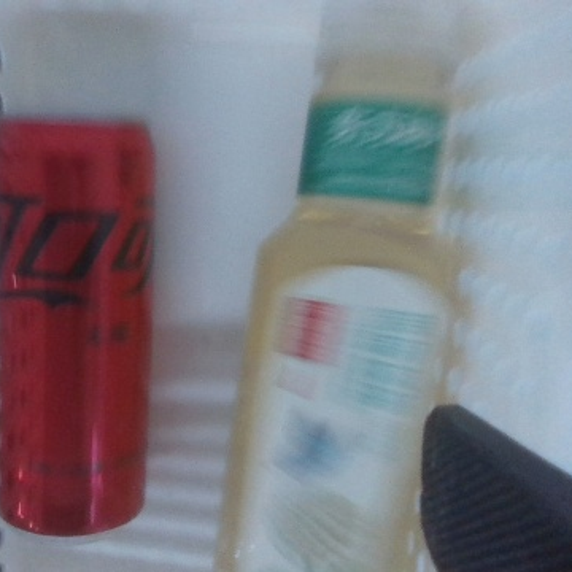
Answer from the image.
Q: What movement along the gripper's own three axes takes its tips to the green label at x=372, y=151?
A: right by 48 millimetres, up by 35 millimetres, forward by 100 millimetres
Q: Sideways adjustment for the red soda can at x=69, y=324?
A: left by 41 millimetres
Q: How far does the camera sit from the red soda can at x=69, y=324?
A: 228 millimetres
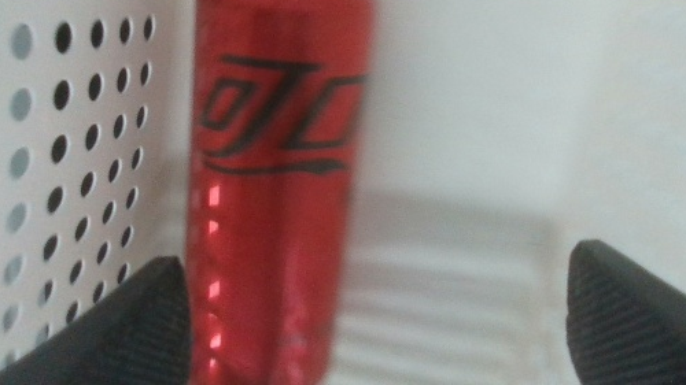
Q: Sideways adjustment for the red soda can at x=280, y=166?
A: left by 31 millimetres
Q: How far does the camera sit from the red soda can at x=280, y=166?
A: 201 millimetres
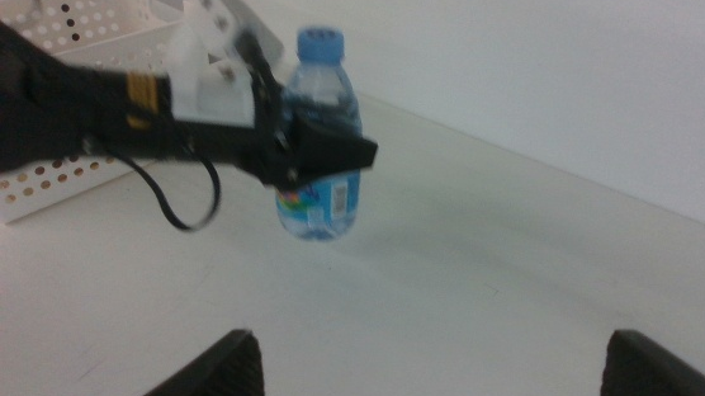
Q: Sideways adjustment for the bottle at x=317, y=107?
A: left by 67 millimetres
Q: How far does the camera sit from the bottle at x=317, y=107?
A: 385 millimetres
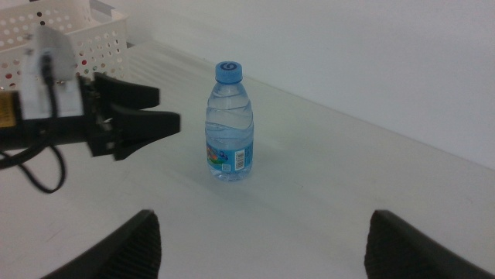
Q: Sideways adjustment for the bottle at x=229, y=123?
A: left by 30 millimetres
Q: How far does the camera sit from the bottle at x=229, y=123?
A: 431 millimetres
